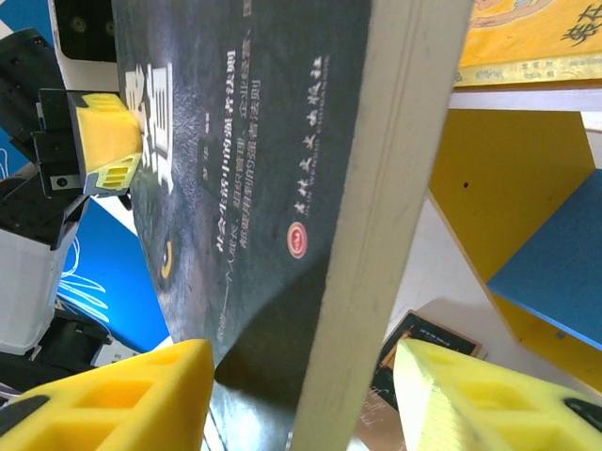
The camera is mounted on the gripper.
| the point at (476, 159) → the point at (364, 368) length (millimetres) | 353 |
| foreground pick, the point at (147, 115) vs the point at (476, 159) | point at (147, 115) |
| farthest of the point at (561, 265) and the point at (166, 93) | point at (561, 265) |
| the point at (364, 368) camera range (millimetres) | 63 |
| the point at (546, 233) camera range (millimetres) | 421 |
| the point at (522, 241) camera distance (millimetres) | 428 |
